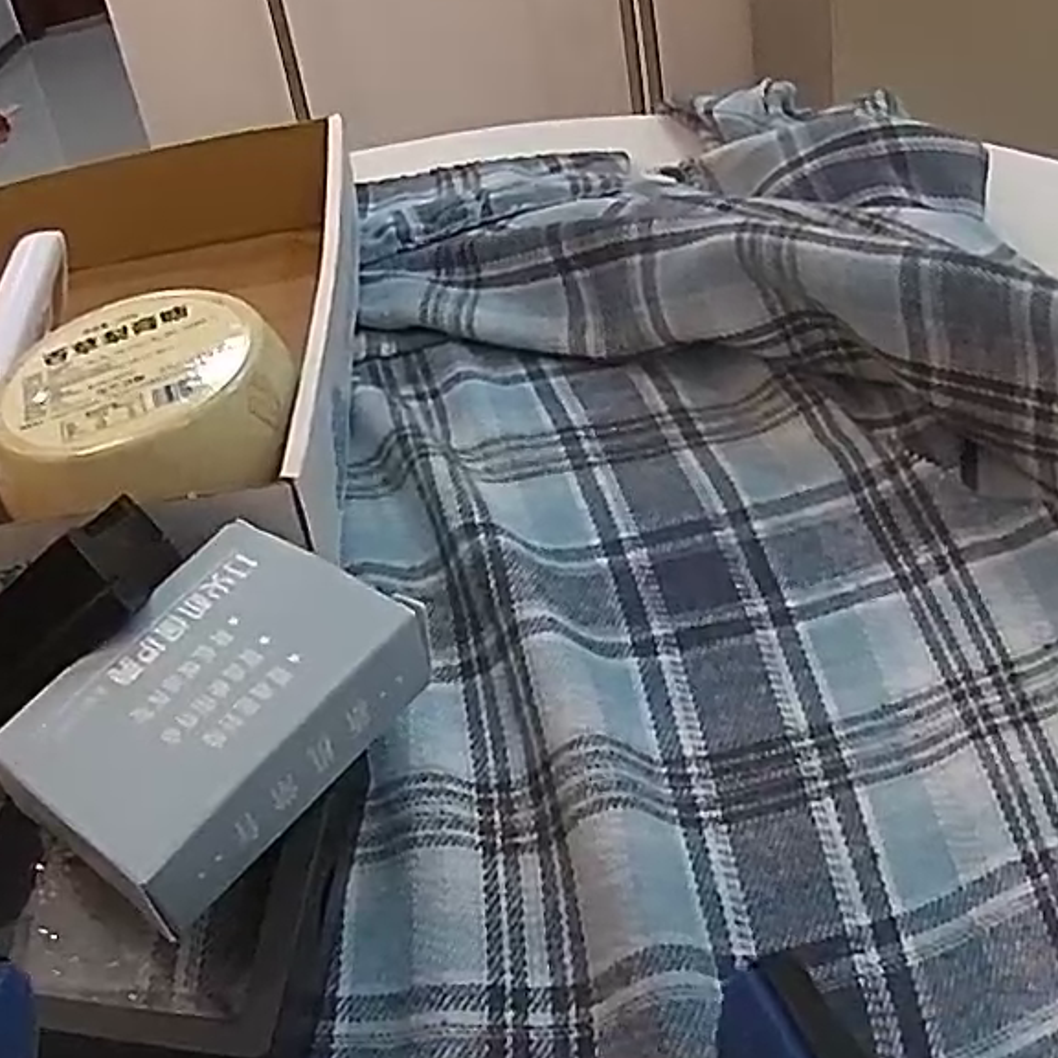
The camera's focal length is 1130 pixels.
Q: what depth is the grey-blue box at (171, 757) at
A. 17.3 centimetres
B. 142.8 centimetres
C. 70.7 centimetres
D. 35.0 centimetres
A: A
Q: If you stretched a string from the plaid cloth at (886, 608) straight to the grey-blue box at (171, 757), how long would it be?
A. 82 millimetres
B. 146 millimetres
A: B
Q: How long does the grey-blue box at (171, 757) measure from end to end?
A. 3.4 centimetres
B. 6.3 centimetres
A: B
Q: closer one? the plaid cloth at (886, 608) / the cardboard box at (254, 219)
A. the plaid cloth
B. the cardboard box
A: A
